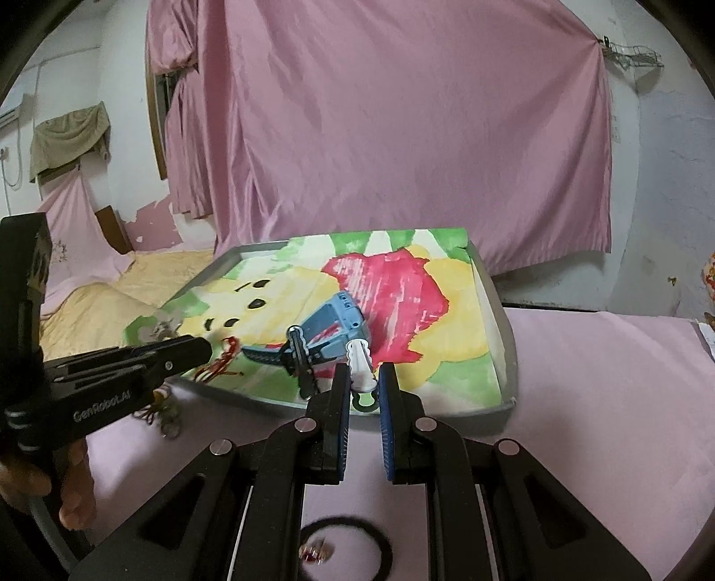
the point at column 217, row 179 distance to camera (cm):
91.4
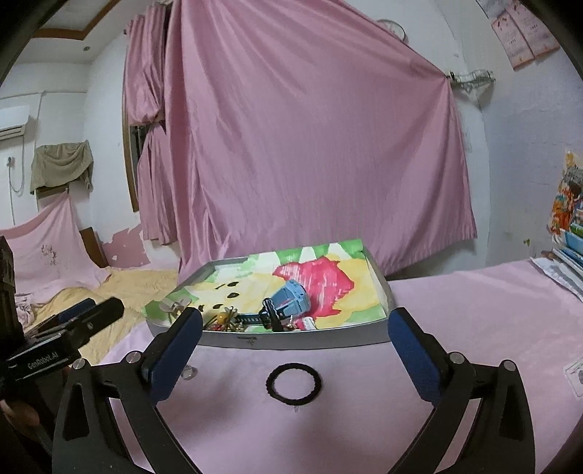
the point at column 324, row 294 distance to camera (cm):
34.3
